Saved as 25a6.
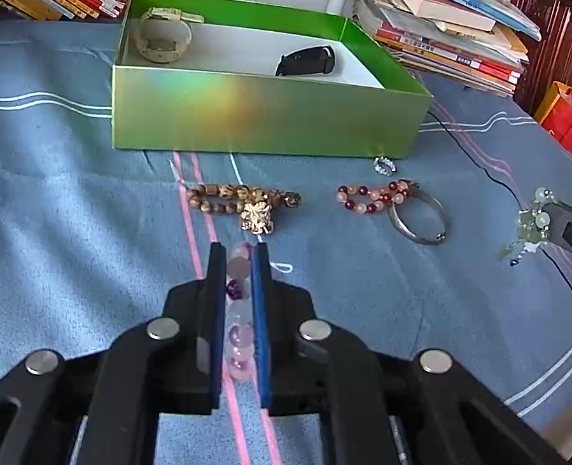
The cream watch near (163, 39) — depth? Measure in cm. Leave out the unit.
38

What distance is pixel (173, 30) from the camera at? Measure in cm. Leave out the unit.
37

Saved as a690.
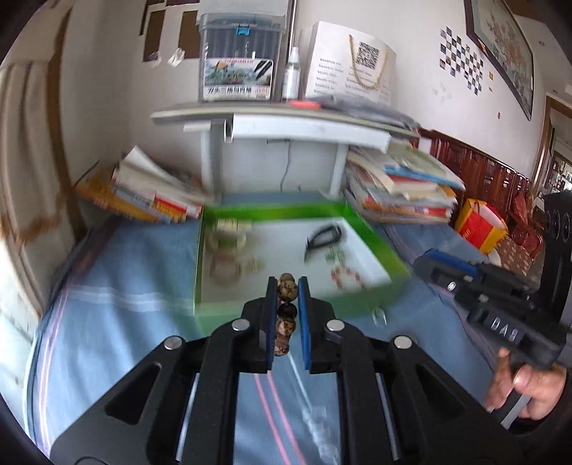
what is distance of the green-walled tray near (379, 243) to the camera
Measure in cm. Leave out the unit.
33

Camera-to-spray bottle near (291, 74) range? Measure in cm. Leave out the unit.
35

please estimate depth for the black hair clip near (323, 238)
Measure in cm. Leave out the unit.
41

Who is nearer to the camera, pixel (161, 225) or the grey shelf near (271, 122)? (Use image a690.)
grey shelf near (271, 122)

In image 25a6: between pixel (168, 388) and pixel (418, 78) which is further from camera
pixel (418, 78)

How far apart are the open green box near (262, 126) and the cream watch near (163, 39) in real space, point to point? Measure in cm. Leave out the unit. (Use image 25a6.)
19

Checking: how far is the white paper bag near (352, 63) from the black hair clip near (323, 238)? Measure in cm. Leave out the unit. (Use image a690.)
38

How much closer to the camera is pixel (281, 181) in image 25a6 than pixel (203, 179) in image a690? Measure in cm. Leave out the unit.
18

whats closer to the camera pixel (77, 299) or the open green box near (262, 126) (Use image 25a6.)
pixel (77, 299)

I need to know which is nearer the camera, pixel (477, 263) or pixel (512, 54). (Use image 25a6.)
pixel (477, 263)

